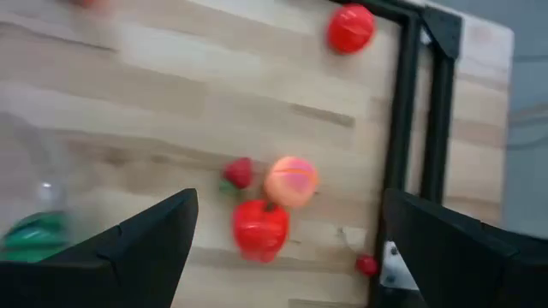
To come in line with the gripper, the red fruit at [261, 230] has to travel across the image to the right.
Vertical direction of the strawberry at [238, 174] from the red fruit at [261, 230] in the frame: up
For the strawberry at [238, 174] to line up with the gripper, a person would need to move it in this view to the right.
